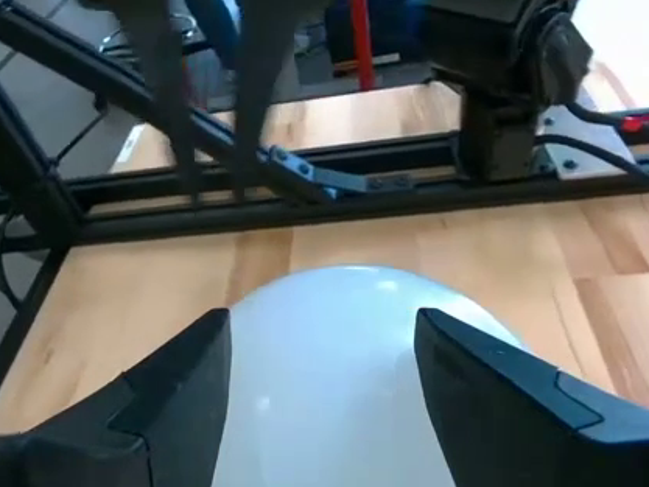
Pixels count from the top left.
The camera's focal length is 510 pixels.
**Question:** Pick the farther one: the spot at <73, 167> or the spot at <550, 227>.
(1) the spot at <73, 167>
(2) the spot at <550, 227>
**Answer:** (1) the spot at <73, 167>

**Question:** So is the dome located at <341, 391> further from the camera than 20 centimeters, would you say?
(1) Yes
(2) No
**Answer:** (2) No

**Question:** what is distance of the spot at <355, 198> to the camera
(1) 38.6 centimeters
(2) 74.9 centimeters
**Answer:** (1) 38.6 centimeters

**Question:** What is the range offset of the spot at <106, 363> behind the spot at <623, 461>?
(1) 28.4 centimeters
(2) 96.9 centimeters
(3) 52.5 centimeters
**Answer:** (1) 28.4 centimeters

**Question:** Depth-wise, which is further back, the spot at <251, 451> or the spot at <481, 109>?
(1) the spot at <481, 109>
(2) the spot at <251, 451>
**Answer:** (1) the spot at <481, 109>

